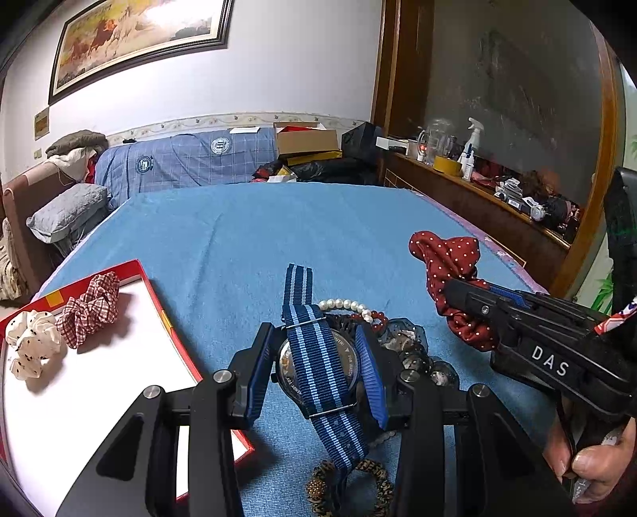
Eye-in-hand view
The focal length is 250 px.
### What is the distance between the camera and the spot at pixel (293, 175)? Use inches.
47.7

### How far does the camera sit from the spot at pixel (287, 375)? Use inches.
4.0

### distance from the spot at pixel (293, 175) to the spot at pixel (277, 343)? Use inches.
48.0

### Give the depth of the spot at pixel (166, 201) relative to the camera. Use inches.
19.4

